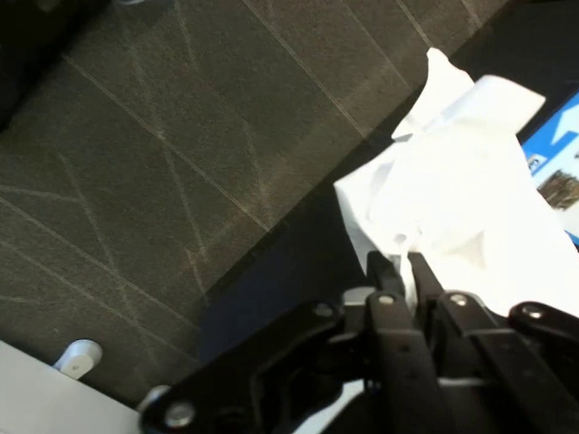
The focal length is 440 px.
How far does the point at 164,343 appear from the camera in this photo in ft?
3.73

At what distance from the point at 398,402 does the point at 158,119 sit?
93.9 cm

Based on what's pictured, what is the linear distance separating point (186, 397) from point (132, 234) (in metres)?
0.99

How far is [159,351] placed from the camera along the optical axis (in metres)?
1.14

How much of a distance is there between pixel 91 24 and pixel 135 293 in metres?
0.59

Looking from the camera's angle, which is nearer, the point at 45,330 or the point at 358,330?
the point at 358,330

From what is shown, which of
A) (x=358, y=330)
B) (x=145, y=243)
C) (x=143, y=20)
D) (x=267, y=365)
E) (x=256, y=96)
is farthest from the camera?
(x=145, y=243)

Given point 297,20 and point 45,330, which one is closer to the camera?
point 297,20

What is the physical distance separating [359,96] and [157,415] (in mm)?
964

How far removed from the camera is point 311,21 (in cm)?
90.8

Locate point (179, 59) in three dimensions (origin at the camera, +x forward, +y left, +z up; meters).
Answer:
(0.901, 0.218, 0.315)

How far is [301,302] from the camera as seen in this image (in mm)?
726

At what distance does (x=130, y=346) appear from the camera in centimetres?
112.5

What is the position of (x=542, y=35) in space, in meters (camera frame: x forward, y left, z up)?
(0.746, -0.440, 0.316)

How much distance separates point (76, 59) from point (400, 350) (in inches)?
37.31

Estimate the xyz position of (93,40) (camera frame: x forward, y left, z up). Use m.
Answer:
(0.866, 0.370, 0.334)

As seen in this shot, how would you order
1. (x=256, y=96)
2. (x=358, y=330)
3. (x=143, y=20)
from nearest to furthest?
(x=358, y=330) → (x=143, y=20) → (x=256, y=96)

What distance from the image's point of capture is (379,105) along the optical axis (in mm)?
994

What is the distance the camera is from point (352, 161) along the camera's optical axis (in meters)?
0.99

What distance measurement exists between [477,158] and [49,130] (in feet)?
3.09

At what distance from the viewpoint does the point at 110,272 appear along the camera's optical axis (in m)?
1.05

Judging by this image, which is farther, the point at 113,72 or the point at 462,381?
the point at 113,72

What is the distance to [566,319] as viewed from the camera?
112 mm
